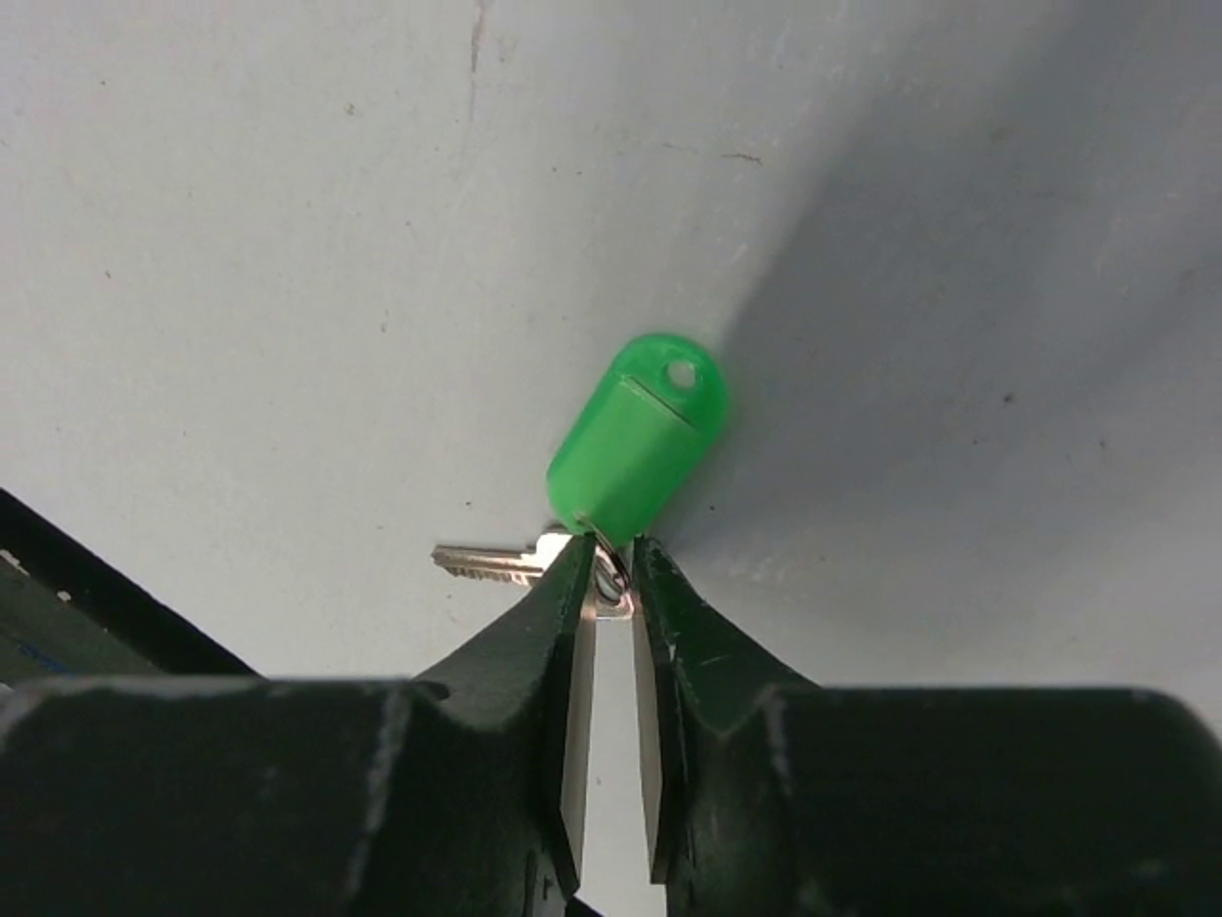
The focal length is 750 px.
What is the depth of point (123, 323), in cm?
18.7
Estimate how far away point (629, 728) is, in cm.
18.8
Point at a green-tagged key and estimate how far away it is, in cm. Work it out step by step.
Position in the image: (652, 419)
Endpoints: (584, 407), (687, 471)
Size in the image = sqrt((687 - 584)^2 + (471 - 407)^2) = 121 px
Actual size ≈ 2.3 cm
Distance = focal length * actual size / size in the image = 750 * 2.3 / 121 = 14.3 cm
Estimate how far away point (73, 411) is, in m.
0.219
